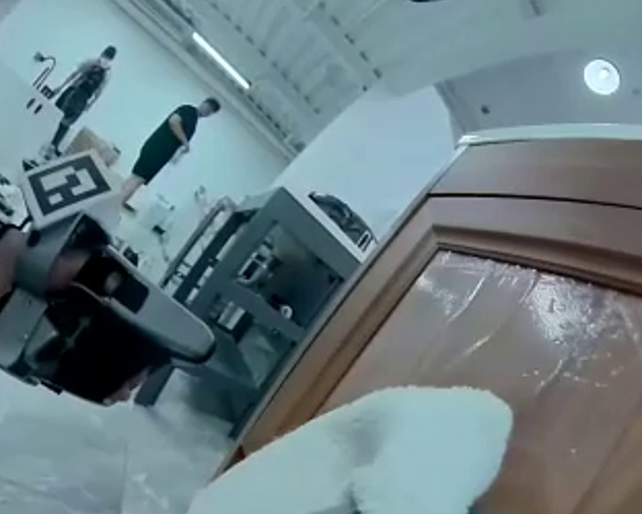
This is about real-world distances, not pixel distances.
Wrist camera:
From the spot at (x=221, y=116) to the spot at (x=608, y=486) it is 6545 millimeters.
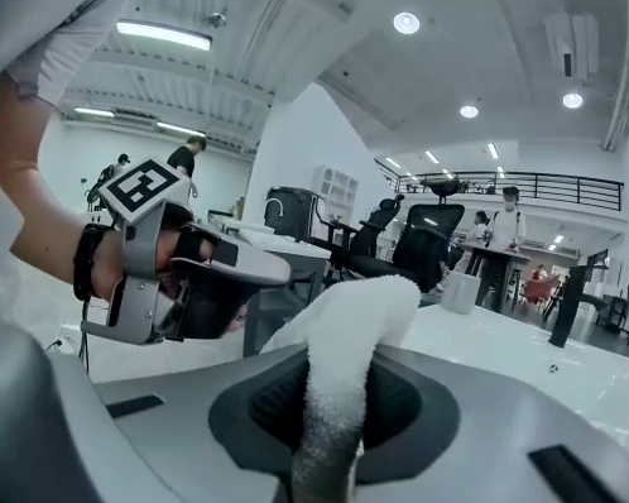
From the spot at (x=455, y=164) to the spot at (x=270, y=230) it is 7489 millimeters.
